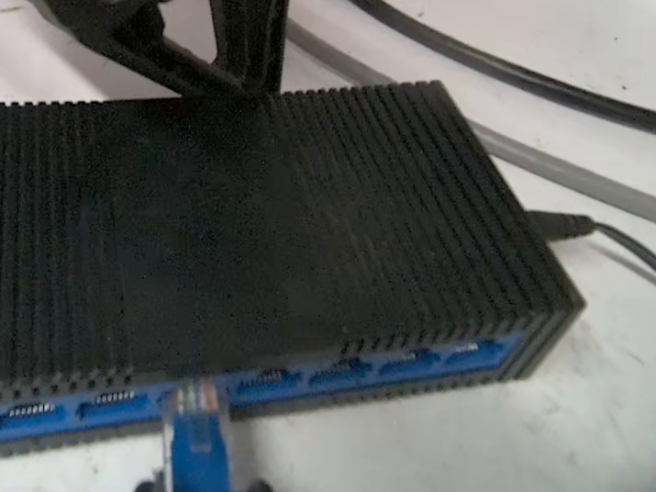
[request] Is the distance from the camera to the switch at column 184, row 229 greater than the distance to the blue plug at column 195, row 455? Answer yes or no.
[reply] yes
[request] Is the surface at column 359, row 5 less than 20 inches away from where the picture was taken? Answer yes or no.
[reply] yes
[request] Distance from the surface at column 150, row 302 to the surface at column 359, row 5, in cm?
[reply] 16 centimetres
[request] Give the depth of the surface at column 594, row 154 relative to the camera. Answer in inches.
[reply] 8 inches
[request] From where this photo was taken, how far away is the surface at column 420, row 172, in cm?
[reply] 14 centimetres
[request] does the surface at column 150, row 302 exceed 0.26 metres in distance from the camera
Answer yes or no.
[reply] no
